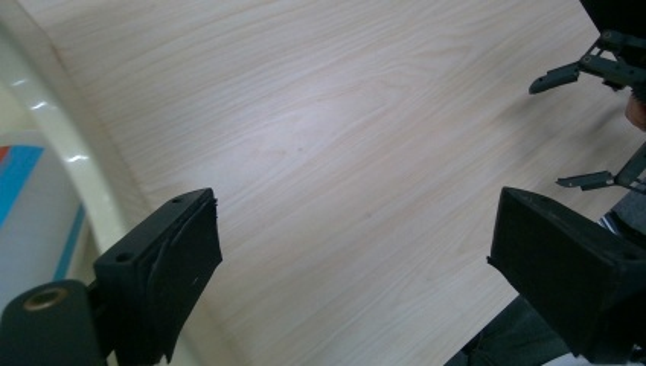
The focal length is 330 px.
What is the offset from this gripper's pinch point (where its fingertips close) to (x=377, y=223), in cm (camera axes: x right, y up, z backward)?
(3.9, -2.9, -18.7)

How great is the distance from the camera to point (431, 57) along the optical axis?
34.0 cm

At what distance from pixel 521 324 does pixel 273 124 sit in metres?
0.419

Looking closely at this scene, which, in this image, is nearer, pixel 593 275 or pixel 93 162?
pixel 593 275

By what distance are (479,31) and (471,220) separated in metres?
0.207

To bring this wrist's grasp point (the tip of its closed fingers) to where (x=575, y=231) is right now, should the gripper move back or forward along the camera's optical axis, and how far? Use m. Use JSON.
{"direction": "back", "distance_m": 0.042}

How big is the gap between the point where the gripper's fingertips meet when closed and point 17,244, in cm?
16.5

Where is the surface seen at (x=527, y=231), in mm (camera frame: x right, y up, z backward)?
(52, -12, -84)

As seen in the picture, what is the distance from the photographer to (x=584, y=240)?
0.069m

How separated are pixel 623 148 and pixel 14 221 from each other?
564mm

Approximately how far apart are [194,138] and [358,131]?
0.144 metres

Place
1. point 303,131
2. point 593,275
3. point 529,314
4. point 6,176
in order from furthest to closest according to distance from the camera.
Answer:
point 529,314
point 303,131
point 6,176
point 593,275

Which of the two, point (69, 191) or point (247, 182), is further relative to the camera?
point (247, 182)

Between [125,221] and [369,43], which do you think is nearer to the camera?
[125,221]

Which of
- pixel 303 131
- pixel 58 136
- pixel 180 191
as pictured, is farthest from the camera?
pixel 303 131

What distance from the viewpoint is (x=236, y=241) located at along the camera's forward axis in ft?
0.883

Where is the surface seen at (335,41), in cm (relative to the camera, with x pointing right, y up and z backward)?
(1.2, 13.5, -31.5)

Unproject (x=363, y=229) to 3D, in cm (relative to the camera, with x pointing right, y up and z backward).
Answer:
(3.6, -4.1, -29.7)

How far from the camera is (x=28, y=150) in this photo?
184mm

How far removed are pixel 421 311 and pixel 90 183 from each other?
275 mm

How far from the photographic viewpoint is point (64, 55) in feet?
0.840

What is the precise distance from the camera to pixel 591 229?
0.072 metres

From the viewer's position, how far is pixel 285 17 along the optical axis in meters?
0.305

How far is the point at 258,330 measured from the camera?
264mm

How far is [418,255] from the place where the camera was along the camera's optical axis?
1.005ft

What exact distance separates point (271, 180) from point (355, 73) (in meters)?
0.131

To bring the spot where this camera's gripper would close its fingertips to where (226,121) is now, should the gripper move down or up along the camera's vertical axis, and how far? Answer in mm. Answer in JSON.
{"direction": "up", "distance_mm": 60}
